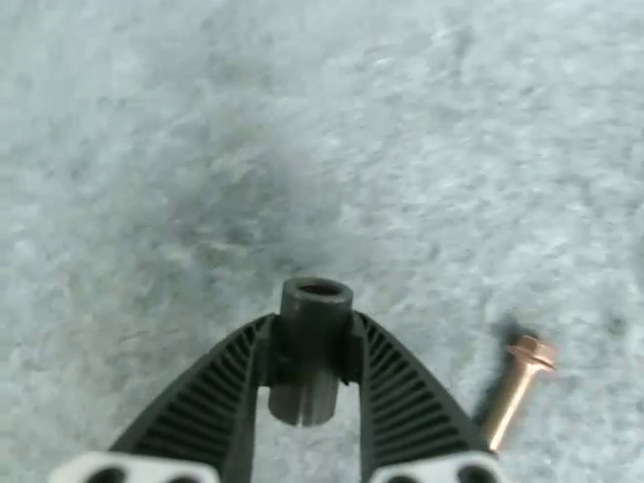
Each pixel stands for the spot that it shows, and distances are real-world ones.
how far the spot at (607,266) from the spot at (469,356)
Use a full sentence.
The direct distance between the spot at (607,266) and the spot at (469,356) works out to 0.067 meters.
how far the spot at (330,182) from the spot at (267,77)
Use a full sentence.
The direct distance between the spot at (330,182) and the spot at (267,77) works out to 0.063 meters.
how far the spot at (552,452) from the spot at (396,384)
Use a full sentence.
The direct distance between the spot at (552,452) and the spot at (396,384) works out to 0.118 meters.
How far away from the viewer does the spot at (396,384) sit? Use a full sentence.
The camera's distance to the spot at (396,384) comes out to 0.096 meters.
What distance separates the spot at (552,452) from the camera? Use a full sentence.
In camera coordinates, the spot at (552,452) has a depth of 0.176 meters.
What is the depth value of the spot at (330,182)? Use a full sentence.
The estimated depth of the spot at (330,182) from the camera is 0.208 meters.
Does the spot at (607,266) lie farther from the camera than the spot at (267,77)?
No.
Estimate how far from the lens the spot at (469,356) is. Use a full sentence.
The camera sees the spot at (469,356) at a depth of 0.186 meters.
